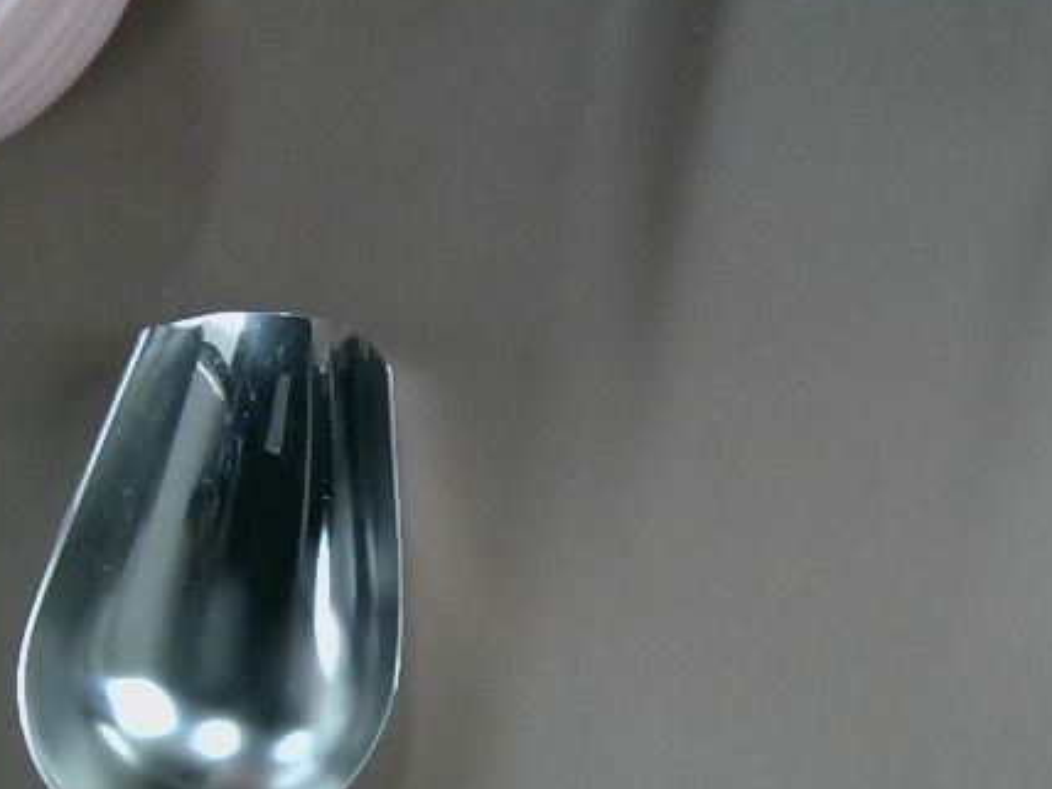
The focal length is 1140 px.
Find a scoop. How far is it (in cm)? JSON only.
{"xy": [212, 640], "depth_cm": 30.4}
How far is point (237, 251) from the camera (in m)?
0.326
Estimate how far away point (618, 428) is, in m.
0.329
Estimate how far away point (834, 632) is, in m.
0.332
